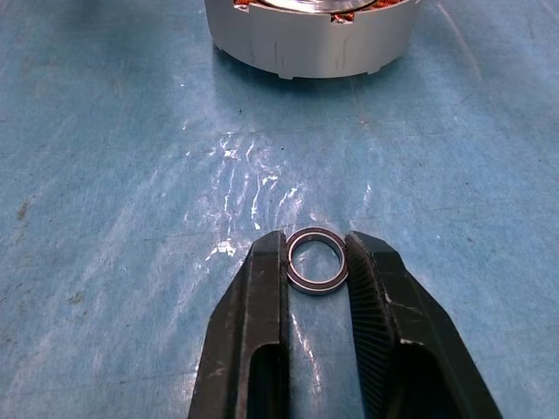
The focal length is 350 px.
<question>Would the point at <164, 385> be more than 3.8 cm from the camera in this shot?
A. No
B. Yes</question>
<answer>B</answer>
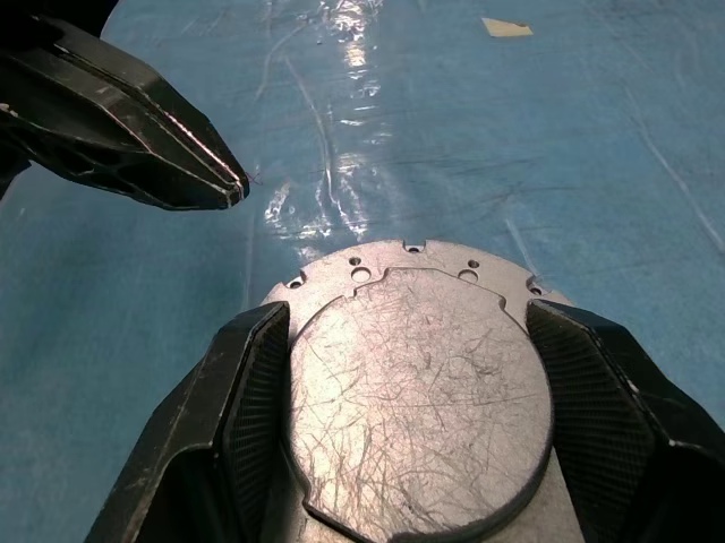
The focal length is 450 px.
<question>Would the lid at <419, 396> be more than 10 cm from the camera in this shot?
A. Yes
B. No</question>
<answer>B</answer>
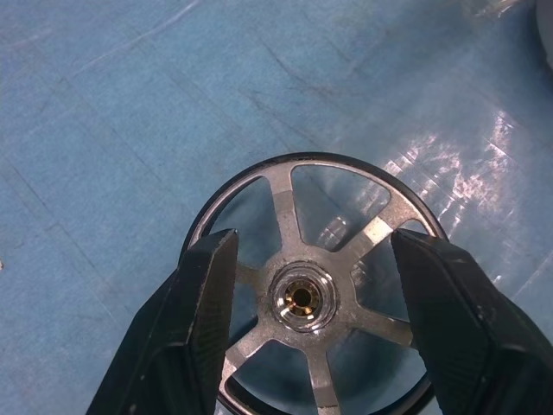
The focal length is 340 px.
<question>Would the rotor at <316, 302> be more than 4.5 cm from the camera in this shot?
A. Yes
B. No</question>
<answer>A</answer>
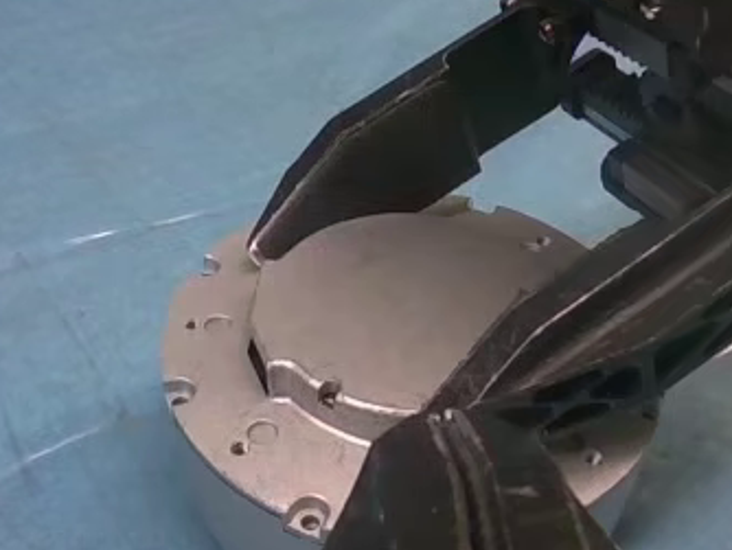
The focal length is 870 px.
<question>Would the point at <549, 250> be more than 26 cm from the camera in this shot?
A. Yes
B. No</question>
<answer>B</answer>
